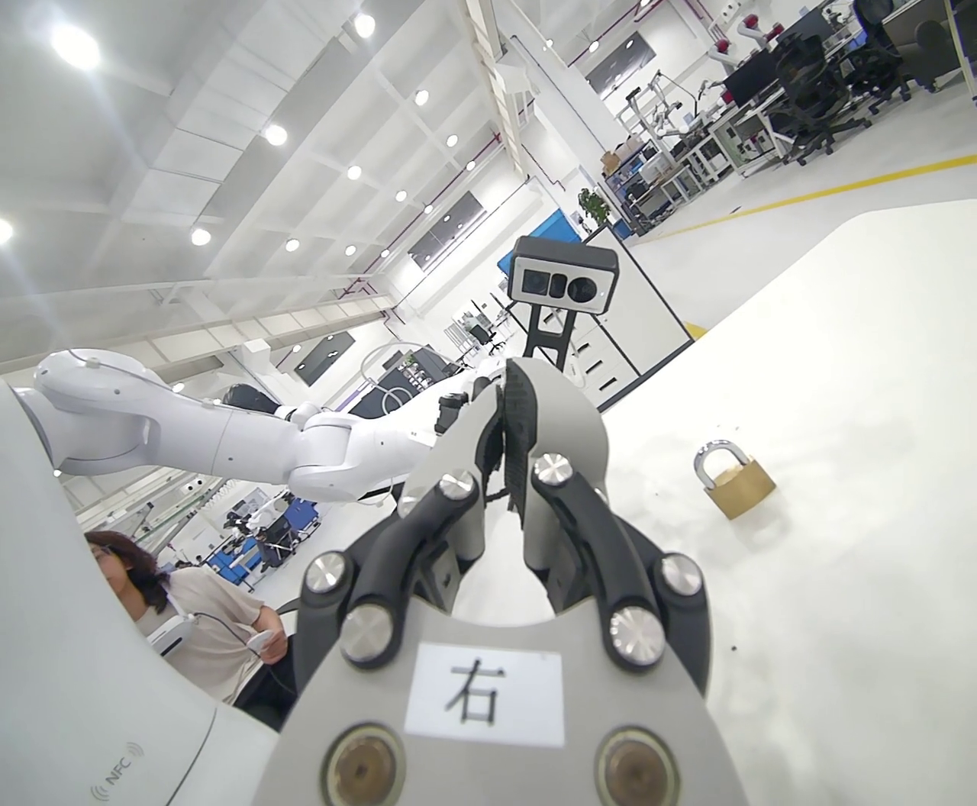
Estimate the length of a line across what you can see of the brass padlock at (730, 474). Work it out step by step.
True size ≈ 4.2 cm
Opposite edges: (707, 494), (751, 458)
Apparent size = √((751 - 707)² + (494 - 458)²) = 57 px
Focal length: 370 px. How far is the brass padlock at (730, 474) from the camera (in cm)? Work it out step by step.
Distance from the camera = focal length · true size / apparent size = 370 · 4.2 / 57 = 27.3 cm
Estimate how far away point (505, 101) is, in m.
5.056
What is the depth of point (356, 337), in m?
6.063
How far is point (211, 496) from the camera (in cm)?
460.0
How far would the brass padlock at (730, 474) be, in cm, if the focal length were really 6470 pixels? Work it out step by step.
Distance from the camera = focal length · true size / apparent size = 6470 · 4.2 / 57 = 476.7 cm
